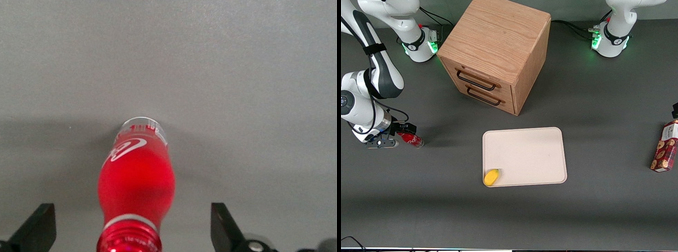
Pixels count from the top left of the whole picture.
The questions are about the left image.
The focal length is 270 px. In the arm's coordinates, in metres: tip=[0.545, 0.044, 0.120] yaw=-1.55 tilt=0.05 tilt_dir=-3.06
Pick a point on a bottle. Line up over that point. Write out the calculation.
Bottle: at (135, 182)
Where the gripper would land: (130, 208)
Error right in the picture ≈ 0.004 m
Error up in the picture ≈ 0.015 m
Picture right, in the arm's axes = (cos(yaw), sin(yaw)) = (cos(-1.55), sin(-1.55)) = (0.021, -1.000)
Picture up, in the arm's axes = (-sin(yaw), cos(yaw)) = (1.000, 0.021)
Move = error right × picture right + error up × picture up = 0.004 × (0.021, -1.000) + 0.015 × (1.000, 0.021) = (0.015, -0.004) m
New position = tip + move = (0.545, 0.044) + (0.015, -0.004) = (0.560, 0.040) m
Length of the move = √(0.015² + (-0.004)²) = 0.016 m
Already lined up (within 0.02 m)? 0.016 < 0.02, so yes
